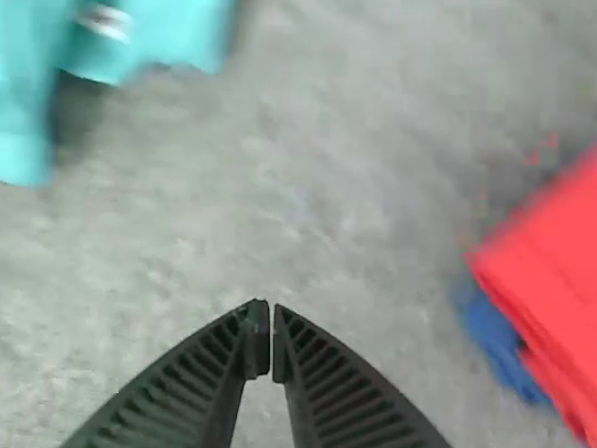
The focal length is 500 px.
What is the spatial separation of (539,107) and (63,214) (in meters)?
0.20

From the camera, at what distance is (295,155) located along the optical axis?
0.666 ft

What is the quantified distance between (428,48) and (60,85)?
143 mm

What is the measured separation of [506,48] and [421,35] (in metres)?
0.03

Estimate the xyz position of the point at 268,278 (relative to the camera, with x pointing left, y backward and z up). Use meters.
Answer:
(0.013, -0.214, -0.024)

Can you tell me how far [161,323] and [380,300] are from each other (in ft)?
0.32

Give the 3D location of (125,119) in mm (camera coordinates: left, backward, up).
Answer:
(68, -197, 41)

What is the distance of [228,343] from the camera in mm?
116

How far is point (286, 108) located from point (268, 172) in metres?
0.03

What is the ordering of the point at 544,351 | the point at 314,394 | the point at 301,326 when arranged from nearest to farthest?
the point at 314,394 → the point at 301,326 → the point at 544,351

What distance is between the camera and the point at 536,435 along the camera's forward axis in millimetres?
239

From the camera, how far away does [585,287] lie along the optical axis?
0.17 meters

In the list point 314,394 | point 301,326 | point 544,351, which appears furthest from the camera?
point 544,351

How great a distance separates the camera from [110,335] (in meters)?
0.22

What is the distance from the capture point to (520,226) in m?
0.18

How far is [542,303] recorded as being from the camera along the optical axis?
0.17 meters

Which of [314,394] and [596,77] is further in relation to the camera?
[596,77]

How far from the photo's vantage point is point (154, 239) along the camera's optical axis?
0.684 feet

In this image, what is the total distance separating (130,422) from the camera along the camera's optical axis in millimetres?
85

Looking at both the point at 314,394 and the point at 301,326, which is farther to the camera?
the point at 301,326

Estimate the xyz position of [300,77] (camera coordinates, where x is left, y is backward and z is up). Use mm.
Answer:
(-1, -196, 57)

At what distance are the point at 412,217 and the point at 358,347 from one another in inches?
2.49

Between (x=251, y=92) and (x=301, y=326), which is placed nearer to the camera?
(x=301, y=326)
